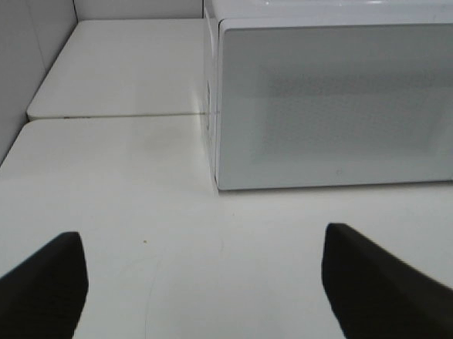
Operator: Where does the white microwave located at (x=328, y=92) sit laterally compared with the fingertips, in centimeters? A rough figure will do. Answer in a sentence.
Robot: The horizontal offset in the image from the tool tip to the white microwave located at (x=328, y=92) is 16 cm to the right.
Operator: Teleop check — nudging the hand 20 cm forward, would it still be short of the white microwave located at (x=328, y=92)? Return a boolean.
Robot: True
